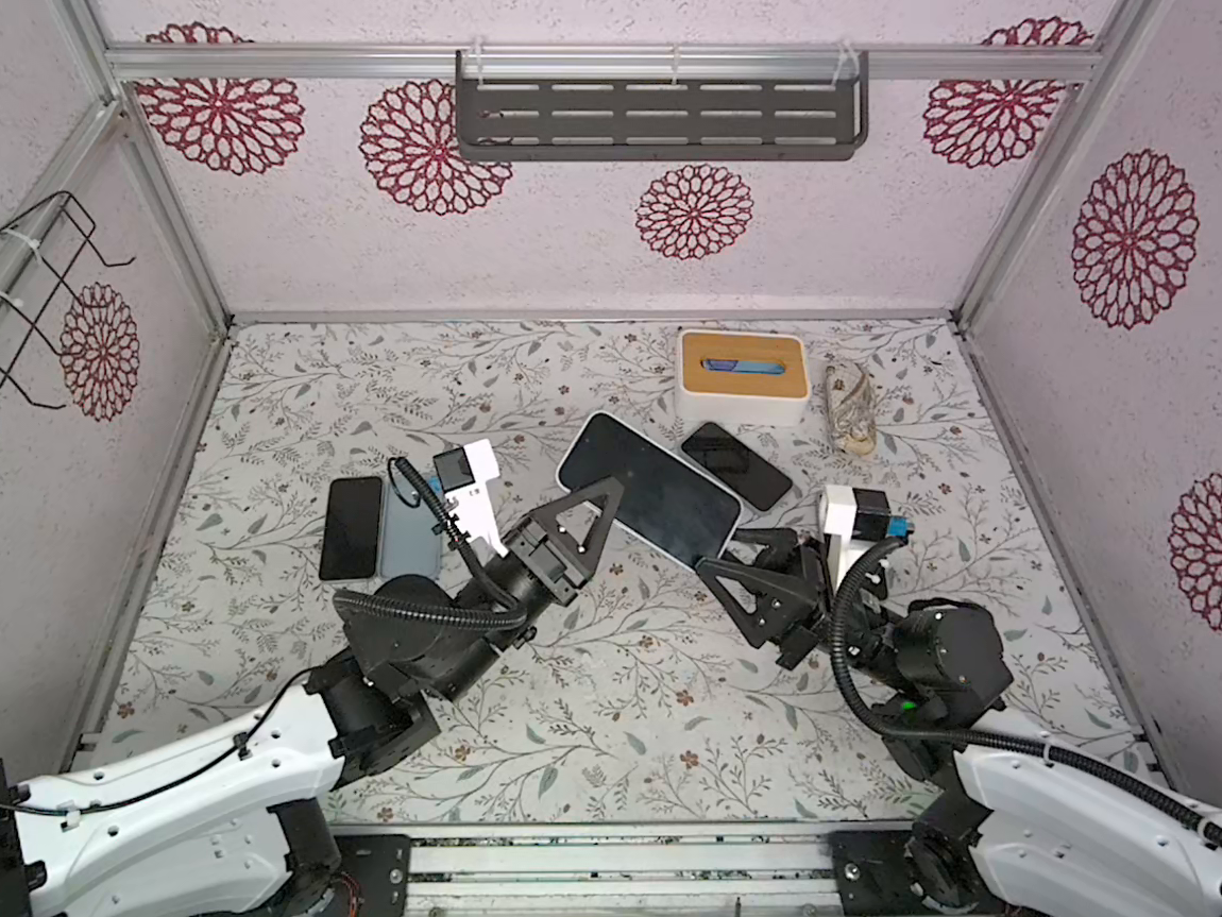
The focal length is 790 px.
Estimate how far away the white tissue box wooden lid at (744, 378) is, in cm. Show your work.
Opposite edges: (675, 378), (812, 378)
Real size ≈ 18.8 cm
Apparent size = 812 − 675 = 137 px
Depth = focal length × real size / apparent size = 790 × 18.8 / 137 = 108.4 cm
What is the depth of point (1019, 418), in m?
1.176
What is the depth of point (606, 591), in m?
0.950
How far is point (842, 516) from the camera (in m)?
0.586
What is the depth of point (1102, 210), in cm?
99.0
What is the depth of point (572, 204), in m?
1.133
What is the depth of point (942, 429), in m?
1.107
